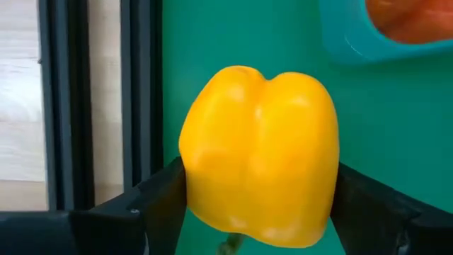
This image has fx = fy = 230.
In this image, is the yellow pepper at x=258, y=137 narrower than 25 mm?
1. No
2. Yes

1. No

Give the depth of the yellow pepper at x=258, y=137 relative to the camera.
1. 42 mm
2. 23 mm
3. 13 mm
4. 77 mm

4. 77 mm

